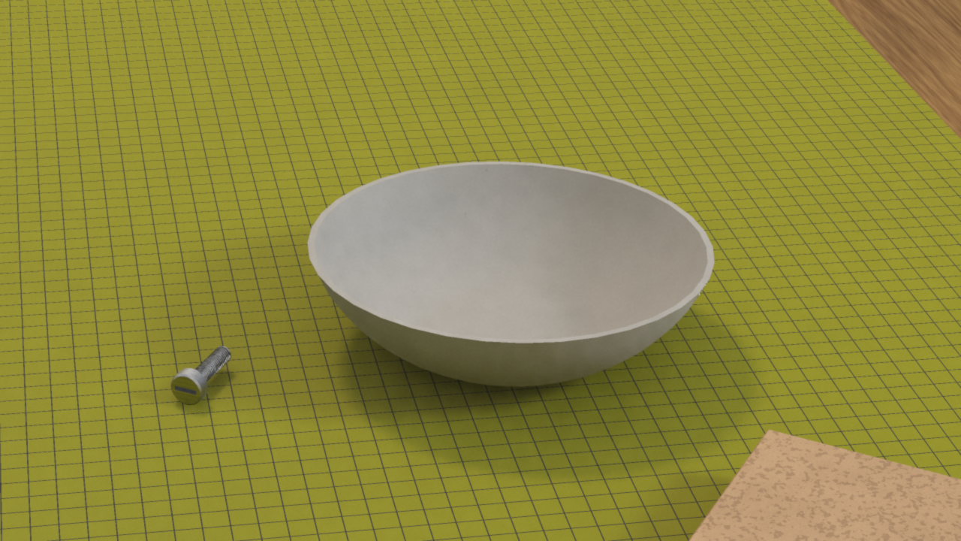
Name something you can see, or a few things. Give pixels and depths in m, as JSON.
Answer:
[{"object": "bolt", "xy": [197, 378], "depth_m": 0.962}]

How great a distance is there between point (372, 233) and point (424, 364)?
113mm

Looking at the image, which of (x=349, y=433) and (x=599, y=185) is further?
(x=599, y=185)

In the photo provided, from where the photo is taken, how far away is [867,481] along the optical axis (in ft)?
2.888

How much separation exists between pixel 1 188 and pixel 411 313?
25.3 cm

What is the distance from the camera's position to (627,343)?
94.8 centimetres

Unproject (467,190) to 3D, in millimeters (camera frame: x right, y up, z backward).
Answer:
(-6, 39, -1084)

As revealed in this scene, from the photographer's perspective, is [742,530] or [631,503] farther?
[631,503]

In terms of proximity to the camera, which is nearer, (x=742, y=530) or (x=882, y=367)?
(x=742, y=530)

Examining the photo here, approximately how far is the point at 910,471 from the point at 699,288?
0.446 ft

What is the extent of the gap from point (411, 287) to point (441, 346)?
0.120 meters

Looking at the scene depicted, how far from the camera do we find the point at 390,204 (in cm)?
106.6

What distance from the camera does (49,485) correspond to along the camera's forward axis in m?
0.908

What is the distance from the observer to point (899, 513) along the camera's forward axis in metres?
0.860

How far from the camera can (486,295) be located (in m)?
1.059

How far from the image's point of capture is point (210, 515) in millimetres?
892

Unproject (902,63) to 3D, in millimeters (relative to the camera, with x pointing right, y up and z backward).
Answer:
(698, 342, -3706)

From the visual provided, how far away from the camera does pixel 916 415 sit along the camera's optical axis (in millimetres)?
980
